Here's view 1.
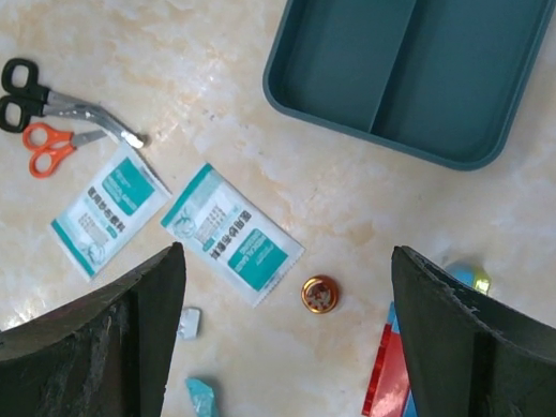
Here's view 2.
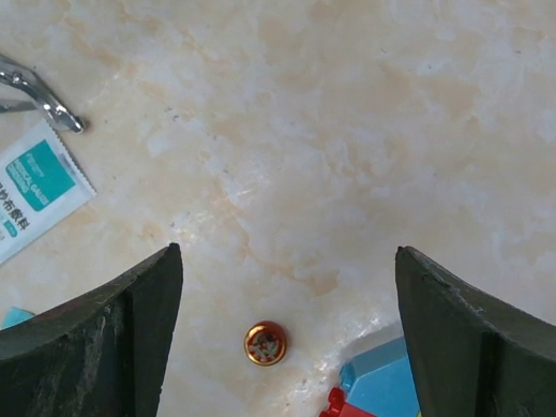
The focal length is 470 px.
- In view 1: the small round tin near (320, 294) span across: 2.6 cm.
